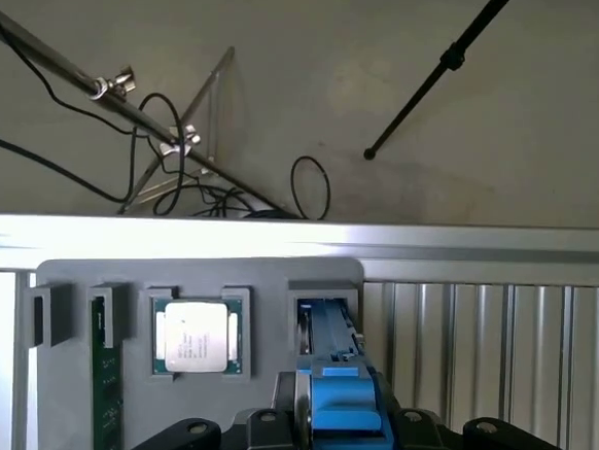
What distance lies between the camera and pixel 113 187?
1098 millimetres

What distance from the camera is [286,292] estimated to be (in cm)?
25.5

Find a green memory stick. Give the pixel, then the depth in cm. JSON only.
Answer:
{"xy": [102, 381], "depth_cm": 23.8}

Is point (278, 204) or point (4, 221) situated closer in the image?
point (4, 221)

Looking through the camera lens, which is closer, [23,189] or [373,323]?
[373,323]

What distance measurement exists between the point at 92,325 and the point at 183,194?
0.859 meters

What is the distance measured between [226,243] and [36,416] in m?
0.167

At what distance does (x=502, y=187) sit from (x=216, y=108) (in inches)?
32.31

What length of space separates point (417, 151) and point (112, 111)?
0.844 m

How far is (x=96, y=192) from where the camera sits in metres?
1.088

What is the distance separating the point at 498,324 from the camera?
0.265 meters

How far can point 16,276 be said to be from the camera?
25.9 cm

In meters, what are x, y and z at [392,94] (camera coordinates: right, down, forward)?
(0.258, -0.362, 1.123)

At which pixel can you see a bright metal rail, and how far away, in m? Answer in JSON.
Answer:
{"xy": [301, 237], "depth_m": 0.261}

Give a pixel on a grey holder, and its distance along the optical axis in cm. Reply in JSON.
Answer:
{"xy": [270, 278], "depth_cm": 25.5}

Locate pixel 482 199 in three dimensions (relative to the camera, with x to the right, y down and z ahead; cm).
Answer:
(50.7, -7.1, 112.1)

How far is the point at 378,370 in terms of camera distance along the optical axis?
0.264 meters

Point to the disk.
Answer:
(330, 335)

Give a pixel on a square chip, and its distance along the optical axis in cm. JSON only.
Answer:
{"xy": [196, 337], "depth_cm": 24.1}

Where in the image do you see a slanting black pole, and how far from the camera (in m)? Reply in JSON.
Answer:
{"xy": [446, 63], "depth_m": 0.672}

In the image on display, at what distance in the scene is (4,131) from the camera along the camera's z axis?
3.608 ft

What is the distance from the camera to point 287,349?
0.832 ft

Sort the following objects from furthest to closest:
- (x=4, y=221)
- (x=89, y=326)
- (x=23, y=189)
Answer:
(x=23, y=189) > (x=4, y=221) > (x=89, y=326)
